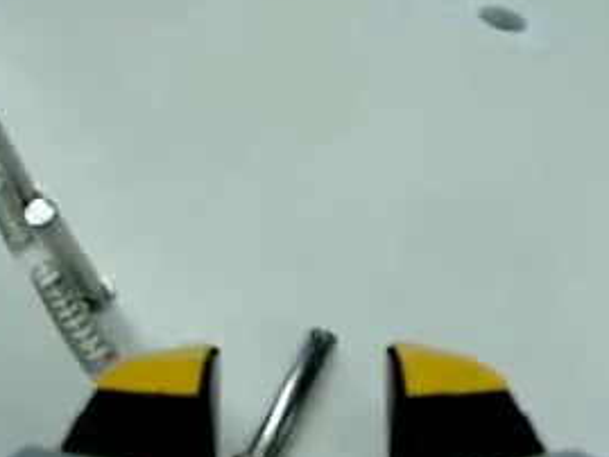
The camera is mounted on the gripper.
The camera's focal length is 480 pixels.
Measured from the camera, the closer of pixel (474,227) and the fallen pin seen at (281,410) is the fallen pin seen at (281,410).
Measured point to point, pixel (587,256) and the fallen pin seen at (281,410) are 149mm apart.
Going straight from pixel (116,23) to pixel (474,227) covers 302mm.
